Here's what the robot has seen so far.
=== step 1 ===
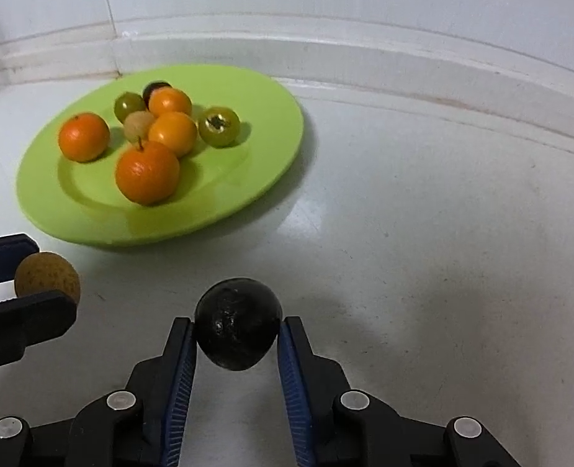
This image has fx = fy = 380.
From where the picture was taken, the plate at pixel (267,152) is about 0.24 metres away.
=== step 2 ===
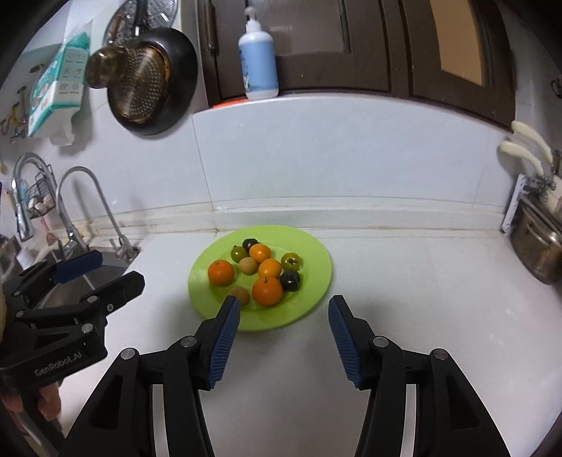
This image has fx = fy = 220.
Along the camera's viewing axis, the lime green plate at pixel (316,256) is 0.33 metres out.
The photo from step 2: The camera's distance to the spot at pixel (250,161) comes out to 0.36 metres.
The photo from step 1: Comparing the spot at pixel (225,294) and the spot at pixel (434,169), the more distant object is the spot at pixel (434,169).
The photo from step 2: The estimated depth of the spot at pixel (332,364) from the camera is 0.21 metres.
